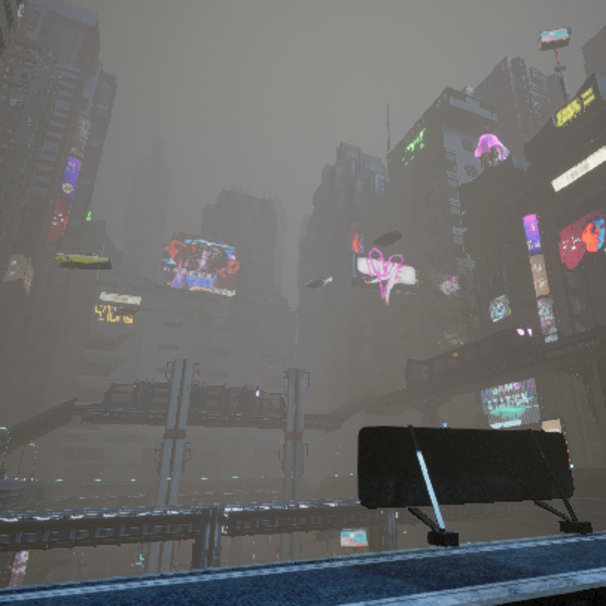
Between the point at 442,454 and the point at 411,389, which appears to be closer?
the point at 442,454

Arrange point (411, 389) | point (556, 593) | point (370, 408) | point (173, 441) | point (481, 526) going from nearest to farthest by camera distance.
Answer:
point (556, 593), point (481, 526), point (173, 441), point (411, 389), point (370, 408)

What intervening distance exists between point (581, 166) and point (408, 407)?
39.6 meters

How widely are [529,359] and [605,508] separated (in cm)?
1373

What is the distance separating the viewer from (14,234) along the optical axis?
3379 inches

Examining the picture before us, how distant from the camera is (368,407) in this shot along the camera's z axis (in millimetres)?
71175

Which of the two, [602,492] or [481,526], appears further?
[481,526]

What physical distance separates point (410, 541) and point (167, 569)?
26774mm

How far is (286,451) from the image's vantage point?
198ft

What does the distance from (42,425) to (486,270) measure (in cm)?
5759

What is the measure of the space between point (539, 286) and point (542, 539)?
5575 centimetres

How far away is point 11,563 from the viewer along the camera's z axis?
42.3 m

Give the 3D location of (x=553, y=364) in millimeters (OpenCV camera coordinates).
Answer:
(23559, 5679, 41995)

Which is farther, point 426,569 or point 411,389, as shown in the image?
point 411,389

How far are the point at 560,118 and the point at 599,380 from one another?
113 feet

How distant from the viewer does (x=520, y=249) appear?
61489 millimetres

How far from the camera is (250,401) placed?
61837 mm

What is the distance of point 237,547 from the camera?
8010 centimetres

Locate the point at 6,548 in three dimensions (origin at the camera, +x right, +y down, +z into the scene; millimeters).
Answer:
(-16414, 13857, 30272)

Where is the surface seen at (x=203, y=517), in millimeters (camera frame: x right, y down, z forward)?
(-6252, 14190, 33596)

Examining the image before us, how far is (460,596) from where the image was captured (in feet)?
21.5

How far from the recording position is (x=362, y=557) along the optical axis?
10.3 m

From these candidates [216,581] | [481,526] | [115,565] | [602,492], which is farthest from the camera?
[115,565]
